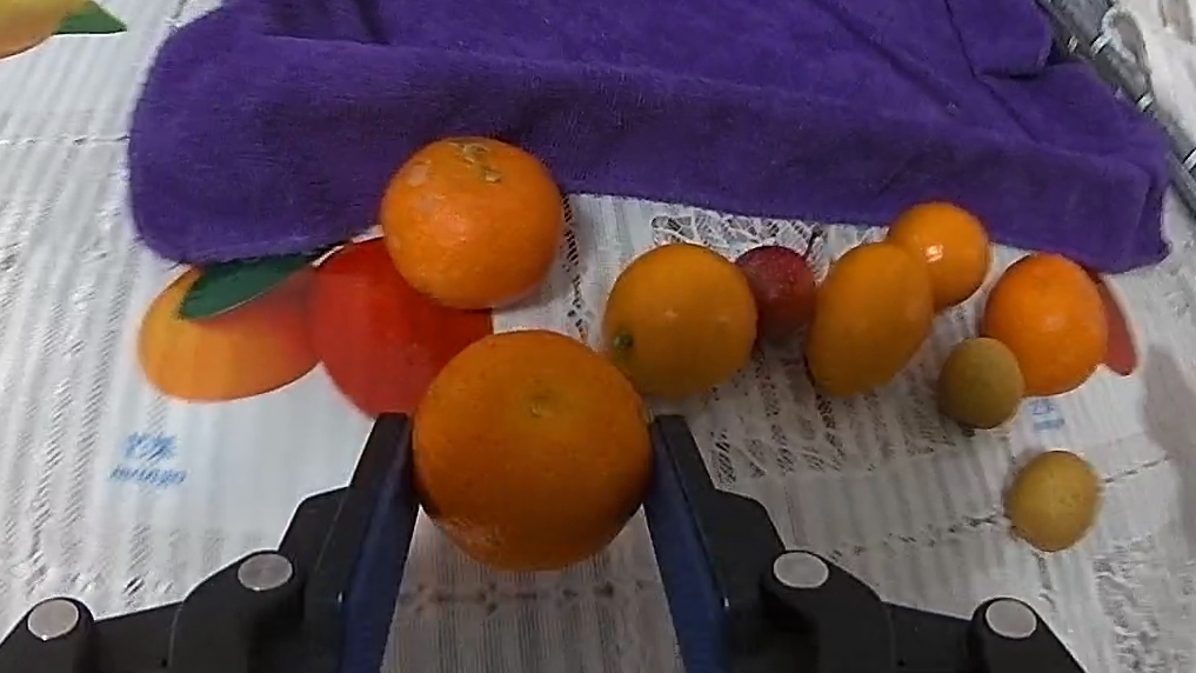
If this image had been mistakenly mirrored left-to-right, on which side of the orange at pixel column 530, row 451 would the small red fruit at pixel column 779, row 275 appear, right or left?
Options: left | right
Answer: left
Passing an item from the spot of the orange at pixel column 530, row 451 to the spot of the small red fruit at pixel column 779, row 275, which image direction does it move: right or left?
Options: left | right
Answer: right
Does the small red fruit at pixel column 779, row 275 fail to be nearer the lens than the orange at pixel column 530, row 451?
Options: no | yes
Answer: yes
